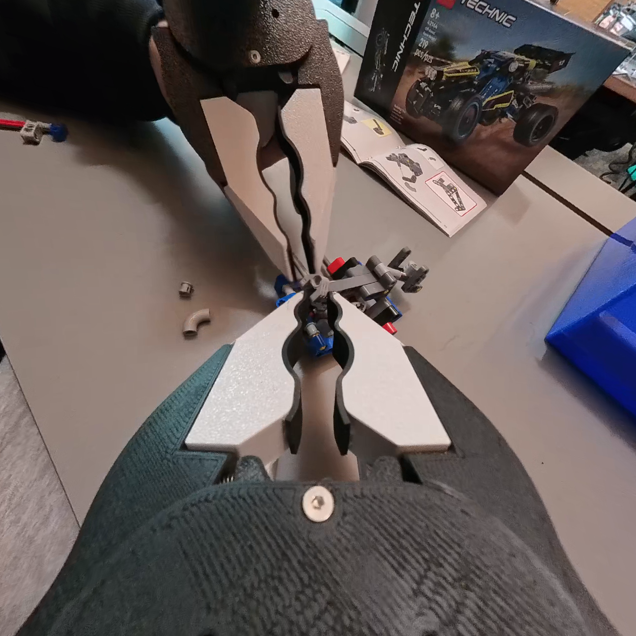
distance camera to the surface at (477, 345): 21.5 centimeters
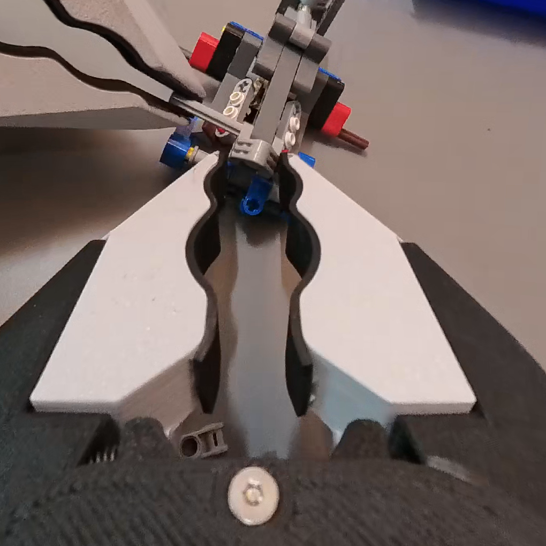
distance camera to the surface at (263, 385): 16.0 centimeters
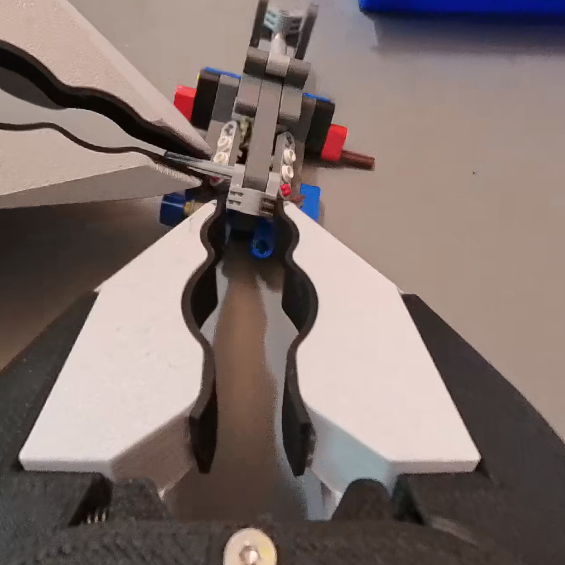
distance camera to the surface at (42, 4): 10.8 centimeters
